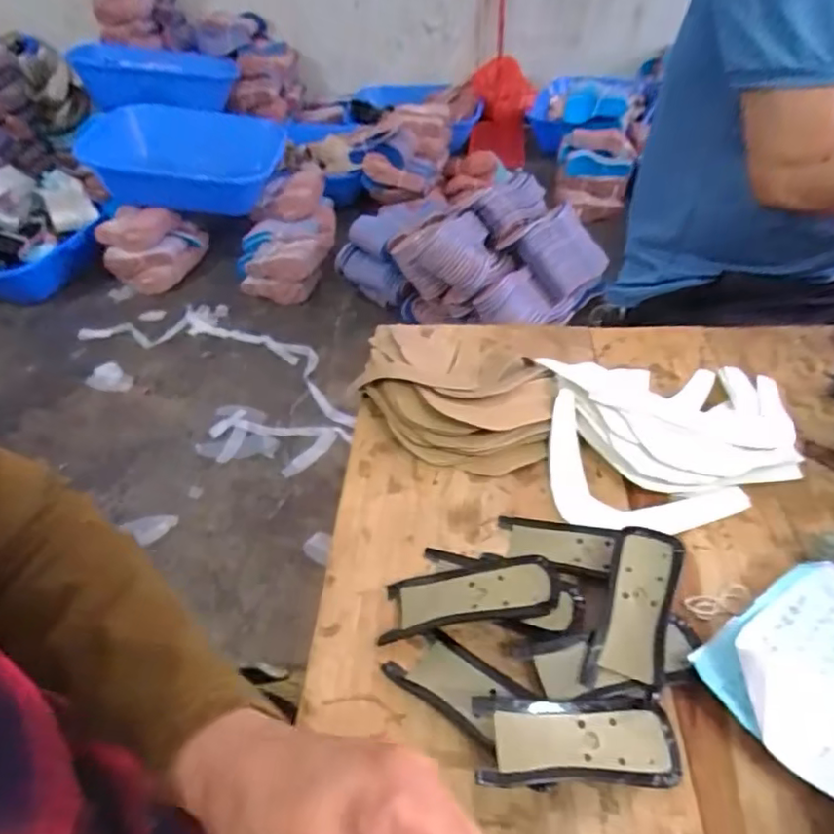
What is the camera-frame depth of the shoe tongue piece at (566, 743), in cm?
33.9
